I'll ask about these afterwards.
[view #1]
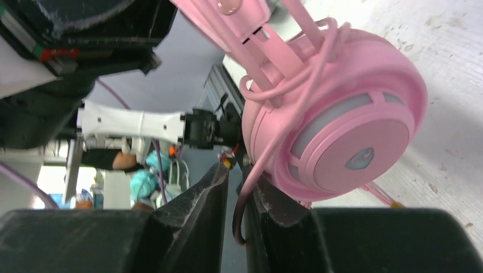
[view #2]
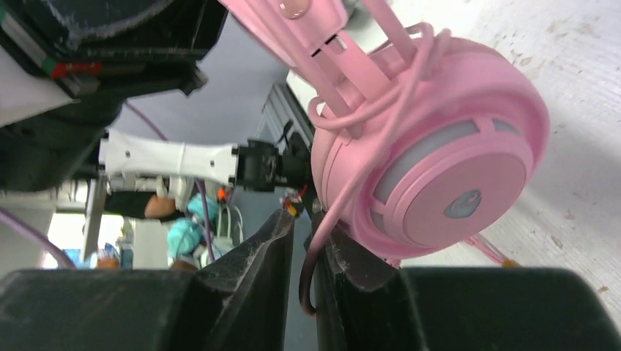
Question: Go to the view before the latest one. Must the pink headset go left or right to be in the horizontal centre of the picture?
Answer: left

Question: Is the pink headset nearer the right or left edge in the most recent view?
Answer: right

